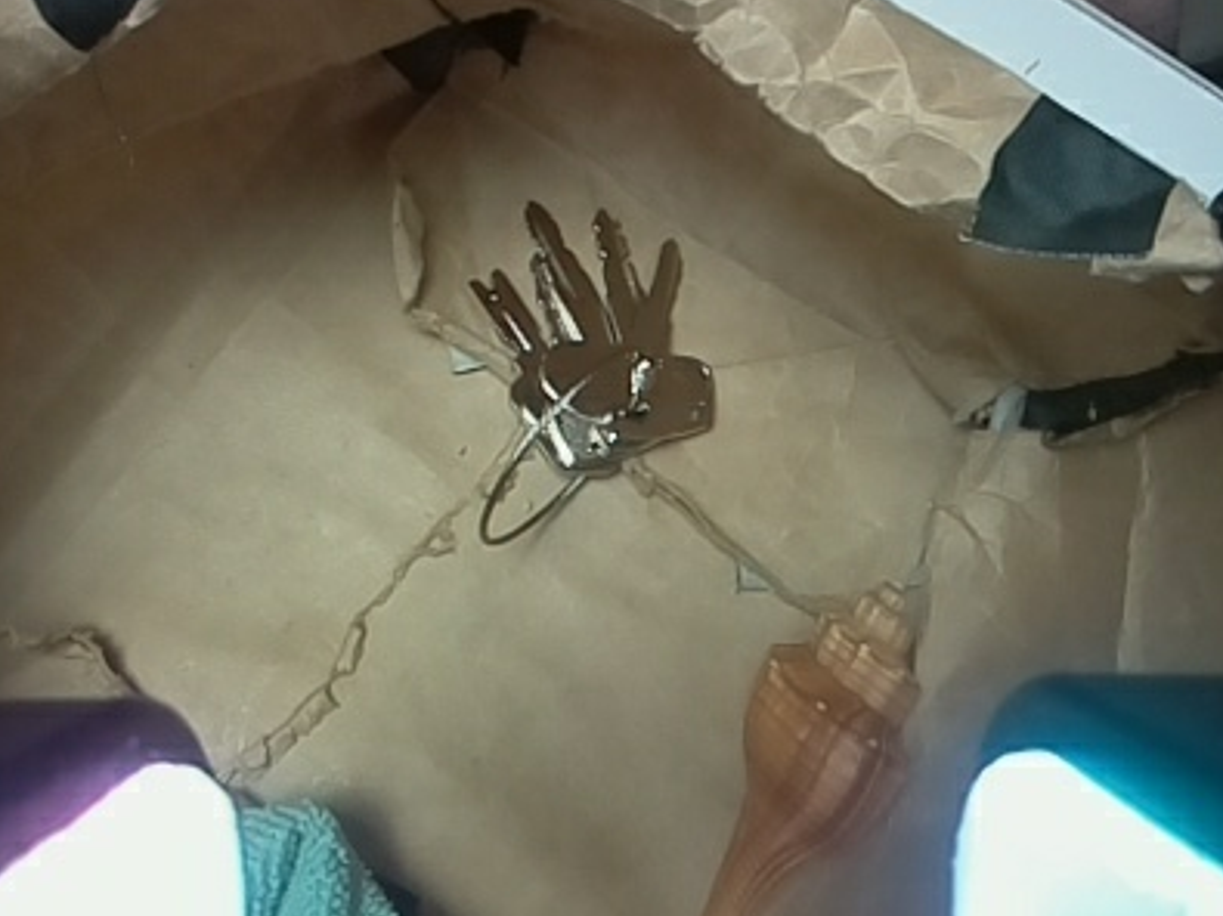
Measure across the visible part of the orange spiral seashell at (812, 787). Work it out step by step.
Actual size ~ 2.6 cm
Opposite edges: (745, 770), (883, 806)
Size in pixels = sqrt((883 - 745)**2 + (806 - 770)**2) = 143 px
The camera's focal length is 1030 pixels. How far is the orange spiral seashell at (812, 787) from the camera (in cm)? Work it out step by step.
Depth = focal length * actual size / size in pixels = 1030 * 2.6 / 143 = 18.7 cm
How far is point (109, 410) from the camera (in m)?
0.215
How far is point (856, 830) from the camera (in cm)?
19.1
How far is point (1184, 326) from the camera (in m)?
0.147
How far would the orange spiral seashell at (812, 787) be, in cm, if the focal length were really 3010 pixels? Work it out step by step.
Depth = focal length * actual size / size in pixels = 3010 * 2.6 / 143 = 54.7 cm
